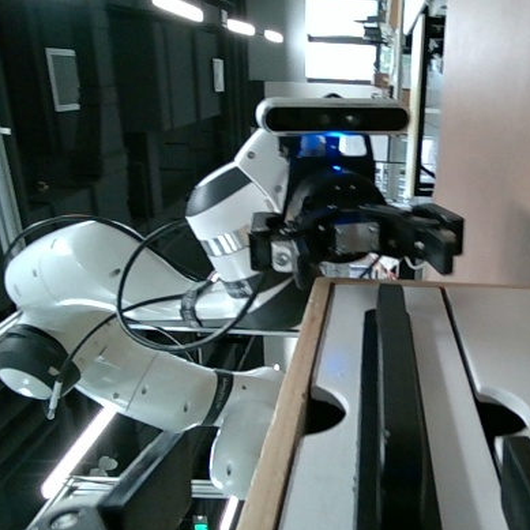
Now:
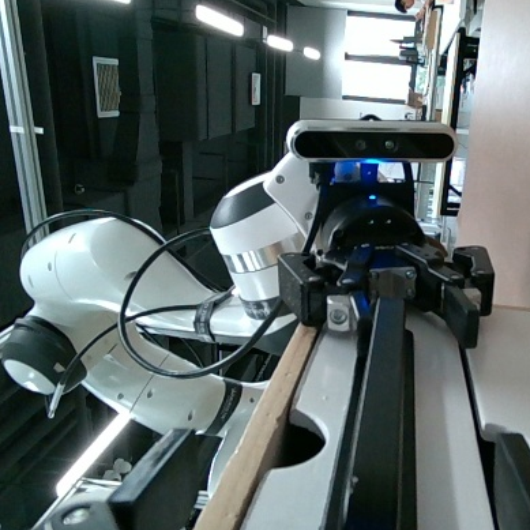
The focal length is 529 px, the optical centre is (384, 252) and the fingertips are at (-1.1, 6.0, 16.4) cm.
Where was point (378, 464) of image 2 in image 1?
[403, 419]
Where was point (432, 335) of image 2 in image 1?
[425, 315]
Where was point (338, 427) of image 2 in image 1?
[355, 397]
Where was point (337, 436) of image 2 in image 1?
[356, 405]
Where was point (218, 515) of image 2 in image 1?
[269, 474]
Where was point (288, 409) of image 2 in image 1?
[309, 386]
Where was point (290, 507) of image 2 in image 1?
[327, 464]
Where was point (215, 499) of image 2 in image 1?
[263, 462]
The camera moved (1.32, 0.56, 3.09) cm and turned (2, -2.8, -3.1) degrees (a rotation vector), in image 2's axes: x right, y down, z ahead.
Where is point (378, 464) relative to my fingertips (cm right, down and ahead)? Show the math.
Same point in image 1: (403, 419)
Lens distortion: small
Corrected for the turn = (403, 419) rotated by (-2, 2.8, 3.1) degrees = (420, 441)
Parallax in x = 420 - 378 = 42 px
Pixels from centre = 420 - 384 = 36 px
Depth = (focal length * move right - pixels from centre * move ahead) / parallax = (529 * 1.32 - 36 * 3.09) / 42 = (698.28 - 111.24) / 42 = 587.04 / 42 = 14.0 cm
Right of the camera = (x - centre x) * depth / focal length = (378 - 384) * 14.0 / 529 = -0.2 cm
Down from the camera = (y - centre y) * depth / focal length = (464 - 252) * 14.0 / 529 = 5.6 cm
Offset = (right, down, depth) - fingertips = (-0.2, 5.6, 14.0) - (-1.1, 6.0, 16.4) = (0.9, -0.4, -2.4) cm
Between the fingers? yes
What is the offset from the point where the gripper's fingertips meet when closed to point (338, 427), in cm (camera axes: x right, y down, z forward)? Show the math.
Same point in image 1: (355, 397)
Lens distortion: small
Corrected for the turn = (355, 397) rotated by (-2, 2.8, 3.1) degrees = (372, 416)
Parallax in x = 372 - 338 = 34 px
Pixels from centre = 372 - 384 = -12 px
Depth = (focal length * move right - pixels from centre * move ahead) / parallax = (529 * 1.32 - (-12) * 3.09) / 34 = (698.28 - (-37.08)) / 34 = 735.36 / 34 = 21.6 cm
Right of the camera = (x - centre x) * depth / focal length = (338 - 384) * 21.6 / 529 = -1.9 cm
Down from the camera = (y - centre y) * depth / focal length = (427 - 252) * 21.6 / 529 = 7.1 cm
Offset = (right, down, depth) - fingertips = (-1.9, 7.1, 21.6) - (-1.1, 6.0, 16.4) = (-0.8, 1.1, 5.2) cm
Between the fingers? no
